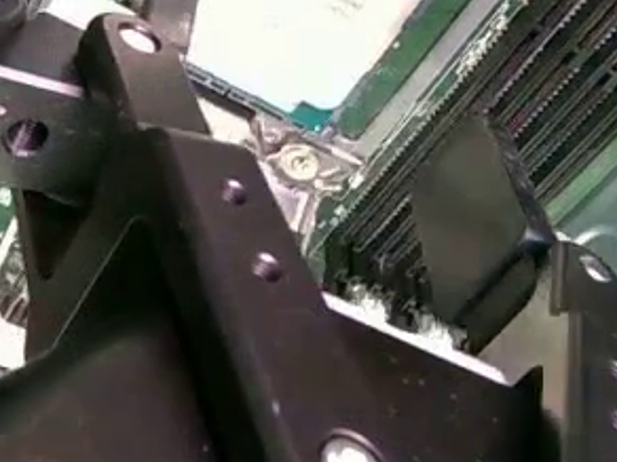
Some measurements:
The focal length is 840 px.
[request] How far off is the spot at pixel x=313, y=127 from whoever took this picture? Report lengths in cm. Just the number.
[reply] 18.7
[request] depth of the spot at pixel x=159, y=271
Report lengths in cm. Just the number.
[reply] 8.4
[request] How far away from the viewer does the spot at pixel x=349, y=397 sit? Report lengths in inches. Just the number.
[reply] 2.8
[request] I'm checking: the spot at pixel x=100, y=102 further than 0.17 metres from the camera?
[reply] no
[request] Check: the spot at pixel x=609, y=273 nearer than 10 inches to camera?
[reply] yes
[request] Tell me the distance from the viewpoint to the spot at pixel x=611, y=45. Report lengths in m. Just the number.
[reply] 0.180
